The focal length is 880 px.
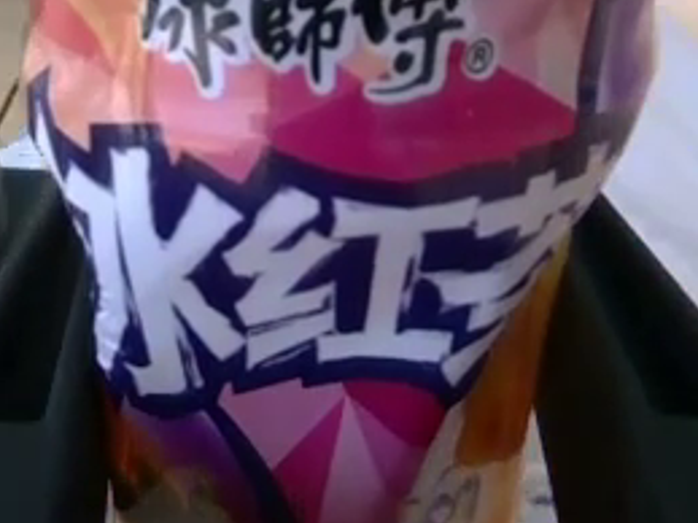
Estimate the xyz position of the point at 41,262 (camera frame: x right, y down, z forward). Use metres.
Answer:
(-0.034, 0.000, 0.095)

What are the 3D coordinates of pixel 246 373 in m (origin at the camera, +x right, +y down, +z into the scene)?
(-0.009, 0.010, 0.079)

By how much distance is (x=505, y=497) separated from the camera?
0.11 m

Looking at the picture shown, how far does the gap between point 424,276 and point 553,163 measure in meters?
0.01

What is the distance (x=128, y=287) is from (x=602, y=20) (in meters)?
0.04

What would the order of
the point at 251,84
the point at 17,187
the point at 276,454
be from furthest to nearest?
1. the point at 17,187
2. the point at 276,454
3. the point at 251,84

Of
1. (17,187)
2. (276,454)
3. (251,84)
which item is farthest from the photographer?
(17,187)

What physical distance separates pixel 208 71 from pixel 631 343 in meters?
0.05

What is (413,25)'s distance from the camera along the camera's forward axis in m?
0.06

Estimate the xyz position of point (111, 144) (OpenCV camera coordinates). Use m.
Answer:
(-0.019, -0.009, 0.069)

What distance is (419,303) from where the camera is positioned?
0.08m

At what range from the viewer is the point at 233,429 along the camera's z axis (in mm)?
83

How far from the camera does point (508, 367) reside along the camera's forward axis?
0.306ft

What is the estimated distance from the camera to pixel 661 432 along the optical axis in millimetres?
83

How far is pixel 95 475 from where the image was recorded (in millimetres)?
88

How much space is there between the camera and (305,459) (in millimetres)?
85

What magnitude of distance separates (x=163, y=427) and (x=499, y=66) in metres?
0.05

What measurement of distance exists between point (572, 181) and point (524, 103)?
0.01 m

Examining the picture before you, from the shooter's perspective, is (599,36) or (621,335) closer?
(599,36)

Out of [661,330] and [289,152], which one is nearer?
[289,152]

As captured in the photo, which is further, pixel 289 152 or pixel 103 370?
pixel 103 370

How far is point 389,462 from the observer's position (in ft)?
0.28
